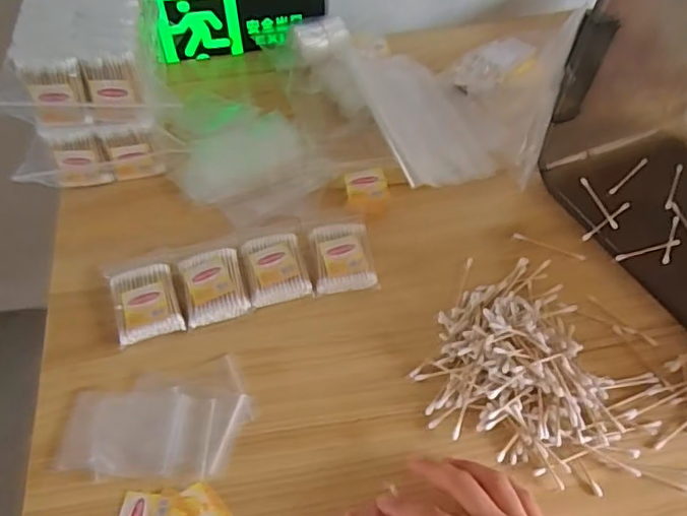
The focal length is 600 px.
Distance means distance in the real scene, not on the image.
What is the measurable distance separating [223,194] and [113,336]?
18.2cm

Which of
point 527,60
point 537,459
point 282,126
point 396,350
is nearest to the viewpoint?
point 537,459

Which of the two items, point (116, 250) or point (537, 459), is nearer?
point (537, 459)

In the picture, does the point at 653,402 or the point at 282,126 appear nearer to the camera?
the point at 653,402

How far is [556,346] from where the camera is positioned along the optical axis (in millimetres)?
494

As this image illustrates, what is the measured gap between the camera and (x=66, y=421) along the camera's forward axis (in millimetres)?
501

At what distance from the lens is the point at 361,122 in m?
0.65

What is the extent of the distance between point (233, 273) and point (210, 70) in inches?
14.21

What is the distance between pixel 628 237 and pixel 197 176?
1.463ft

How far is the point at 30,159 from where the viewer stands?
613 mm

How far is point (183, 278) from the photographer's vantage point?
0.56 meters

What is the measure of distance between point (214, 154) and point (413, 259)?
0.25 meters

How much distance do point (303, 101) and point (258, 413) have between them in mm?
376

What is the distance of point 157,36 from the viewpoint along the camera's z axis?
2.438ft

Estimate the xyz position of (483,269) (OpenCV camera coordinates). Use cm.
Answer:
(13.6, 1.1, 57.9)

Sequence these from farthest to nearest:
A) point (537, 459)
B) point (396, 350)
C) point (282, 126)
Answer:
point (282, 126) → point (396, 350) → point (537, 459)

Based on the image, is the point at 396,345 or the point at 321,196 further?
the point at 321,196

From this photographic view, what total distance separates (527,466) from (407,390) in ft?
0.37

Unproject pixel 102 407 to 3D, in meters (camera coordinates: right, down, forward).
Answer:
(-0.205, 0.127, 0.506)

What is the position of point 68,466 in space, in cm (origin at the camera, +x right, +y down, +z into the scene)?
(-22.0, 16.7, 47.6)

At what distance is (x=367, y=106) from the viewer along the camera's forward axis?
0.66m

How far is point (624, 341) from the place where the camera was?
0.53 metres

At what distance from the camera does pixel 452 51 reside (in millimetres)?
793
